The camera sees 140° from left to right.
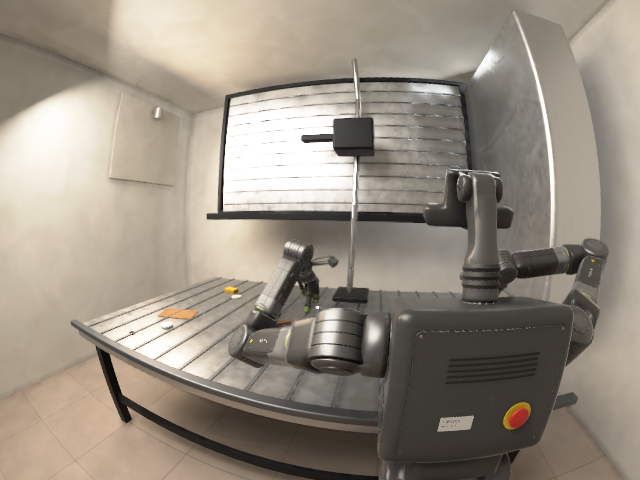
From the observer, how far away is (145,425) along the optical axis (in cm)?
108.2

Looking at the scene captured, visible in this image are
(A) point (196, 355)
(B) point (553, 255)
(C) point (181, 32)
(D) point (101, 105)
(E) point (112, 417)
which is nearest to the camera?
(B) point (553, 255)

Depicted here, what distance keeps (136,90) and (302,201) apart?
7.244ft

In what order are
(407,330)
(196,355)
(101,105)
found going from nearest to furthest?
(407,330) < (196,355) < (101,105)

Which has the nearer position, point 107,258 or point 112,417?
point 112,417

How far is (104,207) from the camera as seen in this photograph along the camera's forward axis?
1862 millimetres

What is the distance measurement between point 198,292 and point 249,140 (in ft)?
4.682

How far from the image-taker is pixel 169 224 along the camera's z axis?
2806 millimetres

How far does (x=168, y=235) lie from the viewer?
9.174 ft

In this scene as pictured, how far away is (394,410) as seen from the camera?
0.284 m

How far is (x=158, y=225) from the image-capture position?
8.600 feet

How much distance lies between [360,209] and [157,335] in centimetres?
169.5

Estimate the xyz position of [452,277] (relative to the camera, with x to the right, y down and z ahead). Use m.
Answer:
(1.376, 0.389, 2.469)

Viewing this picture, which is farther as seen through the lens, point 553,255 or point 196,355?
point 196,355

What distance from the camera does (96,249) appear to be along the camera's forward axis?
1789 millimetres

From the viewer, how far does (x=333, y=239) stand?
2.710 meters

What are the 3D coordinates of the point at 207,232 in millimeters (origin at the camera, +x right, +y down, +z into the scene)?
(-1391, -93, 3040)

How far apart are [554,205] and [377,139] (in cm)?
149.8

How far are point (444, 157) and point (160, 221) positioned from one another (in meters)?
3.001

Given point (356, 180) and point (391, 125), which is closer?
point (356, 180)

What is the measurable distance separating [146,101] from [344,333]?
3.125 metres

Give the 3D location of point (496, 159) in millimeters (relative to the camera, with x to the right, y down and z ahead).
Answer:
(1140, -520, 1373)

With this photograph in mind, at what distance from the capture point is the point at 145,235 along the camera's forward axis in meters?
2.426
